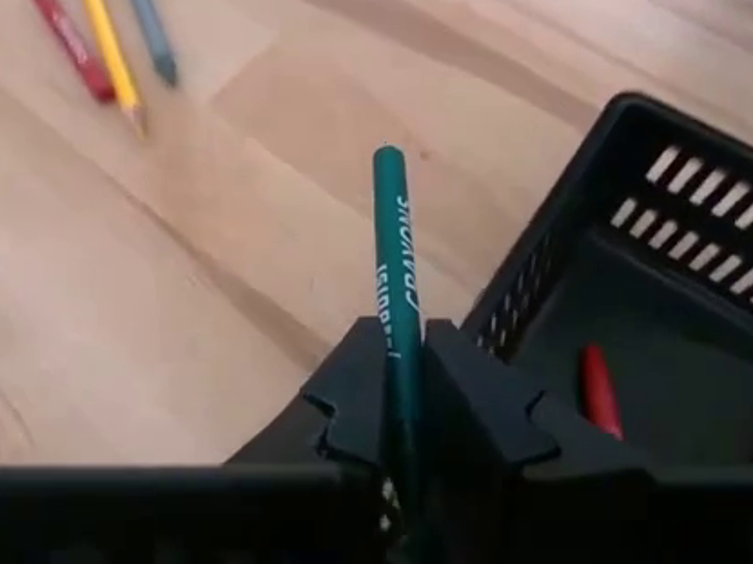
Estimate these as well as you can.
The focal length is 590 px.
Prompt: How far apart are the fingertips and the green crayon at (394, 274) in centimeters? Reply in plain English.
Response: About 1.3 centimeters.

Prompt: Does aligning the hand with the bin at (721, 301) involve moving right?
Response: Yes

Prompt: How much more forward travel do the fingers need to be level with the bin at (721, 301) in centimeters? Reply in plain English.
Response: About 7.6 centimeters.

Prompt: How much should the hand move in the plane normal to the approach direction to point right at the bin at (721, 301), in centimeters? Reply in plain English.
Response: It's 10.8 centimeters right and 2.9 centimeters down.

